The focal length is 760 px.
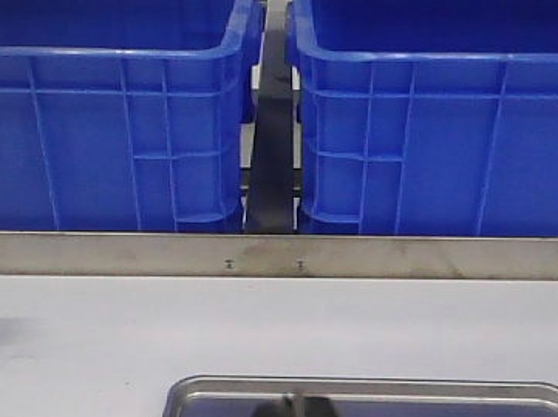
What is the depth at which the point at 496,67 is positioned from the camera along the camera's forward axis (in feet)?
1.750

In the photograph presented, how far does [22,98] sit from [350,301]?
0.280 meters

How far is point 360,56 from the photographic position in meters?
0.533

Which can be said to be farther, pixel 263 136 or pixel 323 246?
pixel 263 136

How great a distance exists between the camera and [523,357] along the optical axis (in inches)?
19.63

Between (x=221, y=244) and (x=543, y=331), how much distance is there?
247mm

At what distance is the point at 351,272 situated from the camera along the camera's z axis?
0.606 meters

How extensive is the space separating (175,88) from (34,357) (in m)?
0.208

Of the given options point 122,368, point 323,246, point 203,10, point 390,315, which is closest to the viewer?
point 122,368

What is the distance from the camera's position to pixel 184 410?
1.442ft

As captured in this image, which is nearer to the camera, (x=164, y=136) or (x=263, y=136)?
(x=164, y=136)

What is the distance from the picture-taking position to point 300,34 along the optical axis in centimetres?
57.4

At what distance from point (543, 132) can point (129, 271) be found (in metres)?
0.333

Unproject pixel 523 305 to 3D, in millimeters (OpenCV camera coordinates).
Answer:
(181, 72, 563)

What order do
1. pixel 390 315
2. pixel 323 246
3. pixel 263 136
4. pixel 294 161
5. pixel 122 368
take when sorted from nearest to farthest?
pixel 122 368 < pixel 390 315 < pixel 323 246 < pixel 294 161 < pixel 263 136

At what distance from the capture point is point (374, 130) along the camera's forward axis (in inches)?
22.09

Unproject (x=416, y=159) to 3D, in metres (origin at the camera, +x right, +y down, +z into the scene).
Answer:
(0.103, -0.036, 0.573)

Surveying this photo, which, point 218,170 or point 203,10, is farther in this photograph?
point 203,10

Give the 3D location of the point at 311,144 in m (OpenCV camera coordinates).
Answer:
(0.025, -0.049, 0.586)

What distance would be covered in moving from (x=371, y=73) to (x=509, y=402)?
0.782 feet

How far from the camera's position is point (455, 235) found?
0.605 meters

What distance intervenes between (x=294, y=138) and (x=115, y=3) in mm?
244

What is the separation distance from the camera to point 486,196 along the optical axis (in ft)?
1.923
